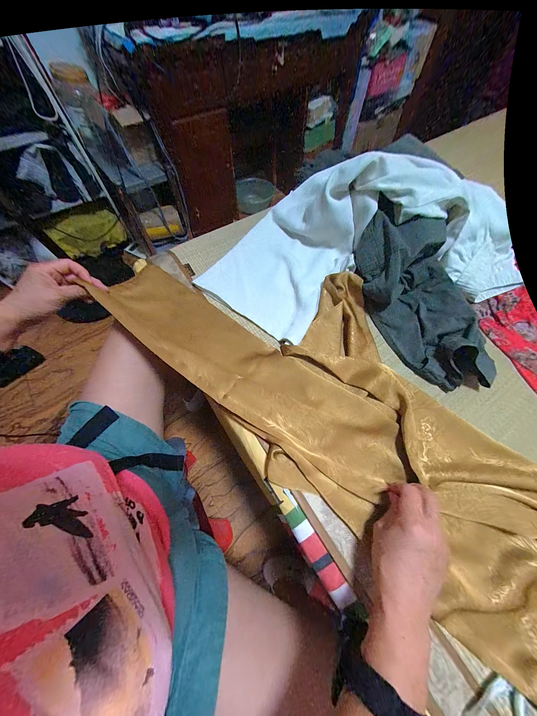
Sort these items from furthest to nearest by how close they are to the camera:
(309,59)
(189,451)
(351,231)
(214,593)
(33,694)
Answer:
1. (309,59)
2. (189,451)
3. (351,231)
4. (214,593)
5. (33,694)

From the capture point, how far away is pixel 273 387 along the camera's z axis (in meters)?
0.40

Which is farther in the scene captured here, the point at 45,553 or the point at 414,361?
the point at 414,361

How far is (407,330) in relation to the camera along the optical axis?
442mm

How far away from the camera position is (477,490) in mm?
322

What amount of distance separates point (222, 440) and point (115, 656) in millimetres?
663

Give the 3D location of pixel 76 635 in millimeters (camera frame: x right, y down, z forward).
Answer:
(-136, 196, 160)

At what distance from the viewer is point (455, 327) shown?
1.350 ft

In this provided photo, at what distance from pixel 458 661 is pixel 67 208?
1.70 m

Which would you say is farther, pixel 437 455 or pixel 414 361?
pixel 414 361

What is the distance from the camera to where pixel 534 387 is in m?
0.41

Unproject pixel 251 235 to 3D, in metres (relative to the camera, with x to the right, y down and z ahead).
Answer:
(-0.041, -0.299, 0.551)

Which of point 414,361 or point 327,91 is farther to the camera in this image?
point 327,91

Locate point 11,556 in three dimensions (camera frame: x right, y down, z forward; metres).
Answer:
(-0.186, 0.144, 0.164)

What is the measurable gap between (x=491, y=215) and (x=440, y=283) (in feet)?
0.60

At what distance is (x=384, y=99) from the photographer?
1.38m

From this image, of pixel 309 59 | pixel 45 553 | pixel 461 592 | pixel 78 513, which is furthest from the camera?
pixel 309 59

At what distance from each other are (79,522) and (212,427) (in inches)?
24.93

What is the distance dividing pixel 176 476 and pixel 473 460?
0.55 metres

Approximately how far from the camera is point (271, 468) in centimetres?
33.3

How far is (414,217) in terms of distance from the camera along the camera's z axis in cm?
41.5

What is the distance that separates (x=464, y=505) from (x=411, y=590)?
0.15 m

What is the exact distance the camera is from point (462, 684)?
255 mm
